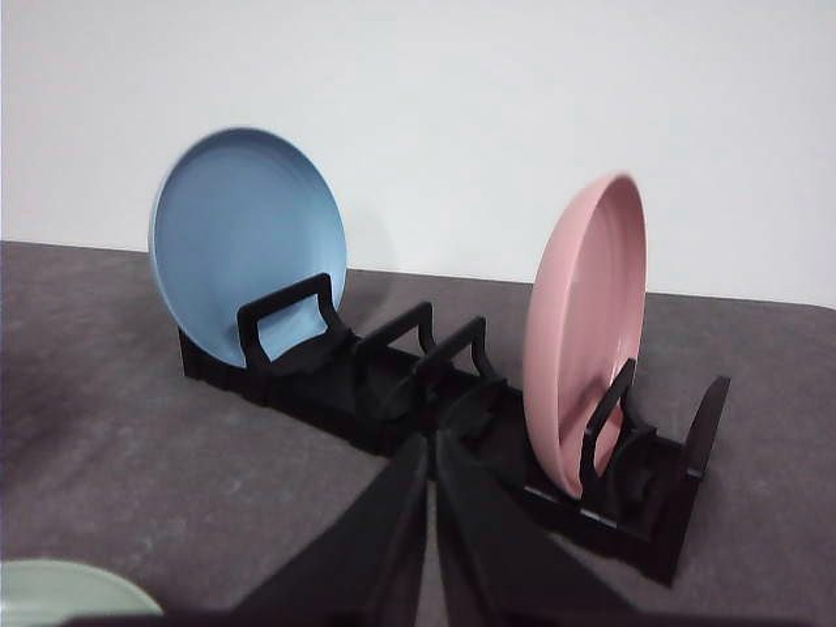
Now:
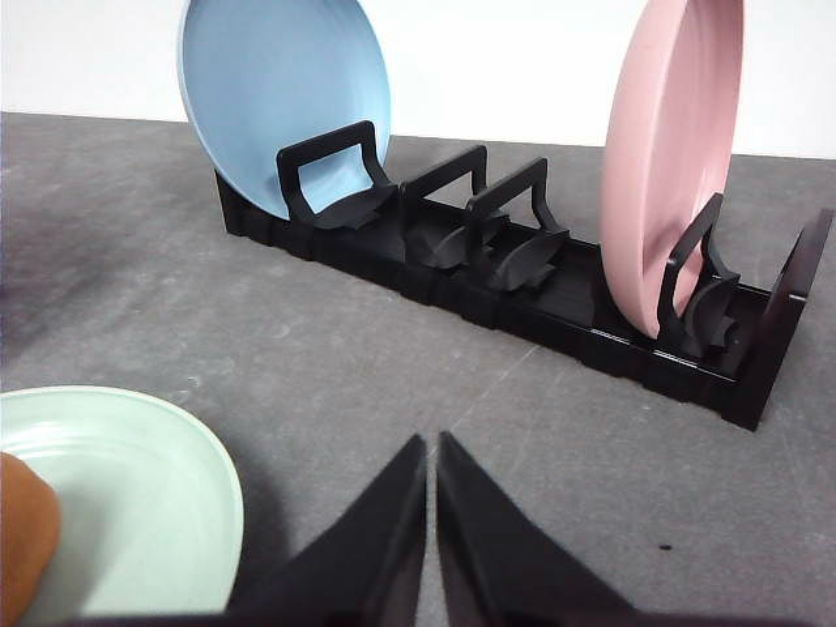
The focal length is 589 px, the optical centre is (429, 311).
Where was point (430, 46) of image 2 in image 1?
[384, 194]
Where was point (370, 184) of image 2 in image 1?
[325, 328]
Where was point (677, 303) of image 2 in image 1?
[598, 462]
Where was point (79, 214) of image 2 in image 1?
[39, 355]
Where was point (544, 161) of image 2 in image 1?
[482, 320]
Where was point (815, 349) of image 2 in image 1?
[725, 499]
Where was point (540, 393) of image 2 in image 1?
hidden
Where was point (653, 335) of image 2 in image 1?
[577, 495]
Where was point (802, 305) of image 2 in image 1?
[697, 478]
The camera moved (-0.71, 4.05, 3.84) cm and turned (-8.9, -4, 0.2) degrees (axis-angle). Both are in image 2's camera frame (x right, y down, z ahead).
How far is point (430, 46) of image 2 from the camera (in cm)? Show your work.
In image 1: (384, 194)
Lens distortion: small
Corrected for the turn = (384, 194) rotated by (8.9, 4, -0.2) degrees = (424, 96)
Disparity in y = 96 - 46 = 50 px
Pixels from centre = 96 - 311 = -215 px
Depth = (focal length * move down - pixels from centre * move ahead) / disparity = (589 * 4.05 - (-215) * 3.84) / 50 = (2385.45 - (-825.6)) / 50 = 3211.05 / 50 = 64.2 cm
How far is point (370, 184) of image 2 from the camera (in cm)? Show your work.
In image 1: (325, 328)
Lens distortion: small
Corrected for the turn = (325, 328) rotated by (8.9, 4, -0.2) degrees = (366, 237)
Disparity in y = 237 - 184 = 53 px
Pixels from centre = 237 - 311 = -74 px
Depth = (focal length * move down - pixels from centre * move ahead) / disparity = (589 * 4.05 - (-74) * 3.84) / 53 = (2385.45 - (-284.16)) / 53 = 2669.61 / 53 = 50.4 cm
